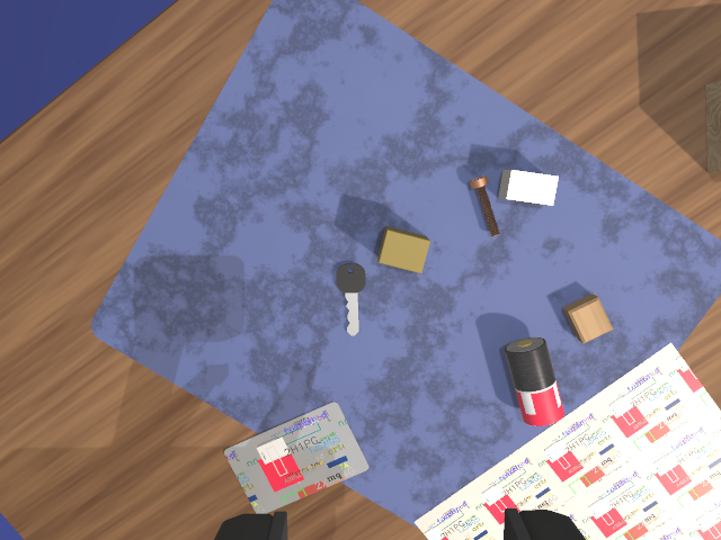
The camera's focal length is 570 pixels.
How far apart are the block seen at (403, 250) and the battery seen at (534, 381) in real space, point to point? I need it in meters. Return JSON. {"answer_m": 0.115}
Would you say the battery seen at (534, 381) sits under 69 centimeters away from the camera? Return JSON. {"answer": true}
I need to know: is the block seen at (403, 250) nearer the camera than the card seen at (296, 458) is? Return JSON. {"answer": true}
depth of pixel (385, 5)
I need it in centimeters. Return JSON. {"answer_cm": 34.4}
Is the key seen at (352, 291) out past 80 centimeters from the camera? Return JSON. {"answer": false}
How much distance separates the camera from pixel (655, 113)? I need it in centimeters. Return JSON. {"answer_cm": 35.0}
